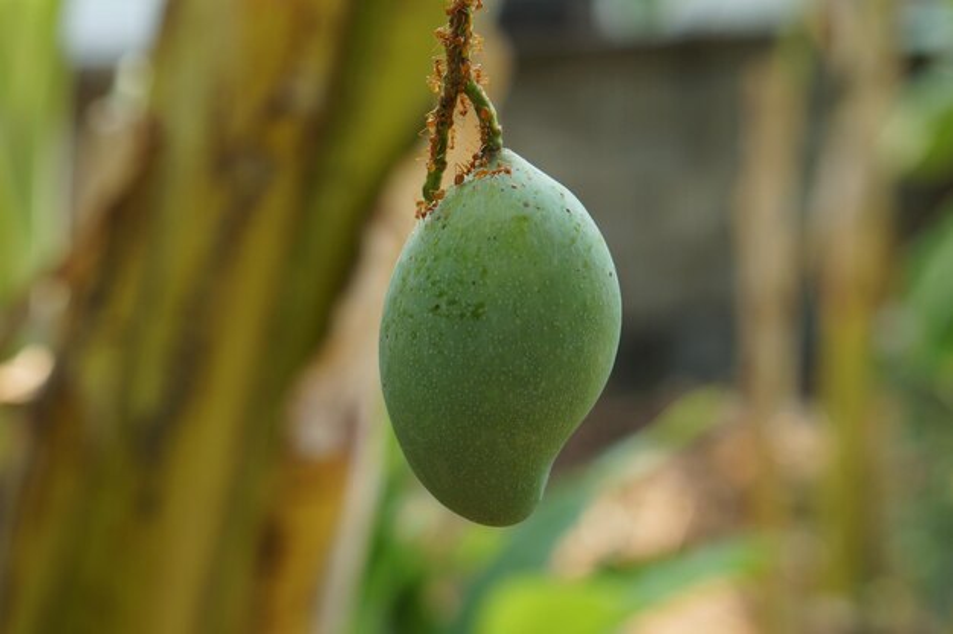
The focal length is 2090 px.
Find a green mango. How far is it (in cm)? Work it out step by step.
Location: (498, 339)
Opposite edges: (471, 518), (522, 159)
Size in pixels = sqrt((522 - 471)**2 + (518 - 159)**2) = 363 px
Physical size ~ 10.0 cm
Depth = focal length * physical size / size in pixels = 2090 * 10.0 / 363 = 57.6 cm
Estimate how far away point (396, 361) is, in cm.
58.4
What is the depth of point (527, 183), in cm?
59.6
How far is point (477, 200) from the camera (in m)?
0.587
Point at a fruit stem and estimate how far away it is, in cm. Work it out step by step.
Location: (484, 119)
Opposite edges: (474, 80), (495, 153)
Size in pixels = sqrt((495 - 474)**2 + (153 - 80)**2) = 76 px
Physical size ~ 2.1 cm
Depth = focal length * physical size / size in pixels = 2090 * 2.1 / 76 = 57.8 cm
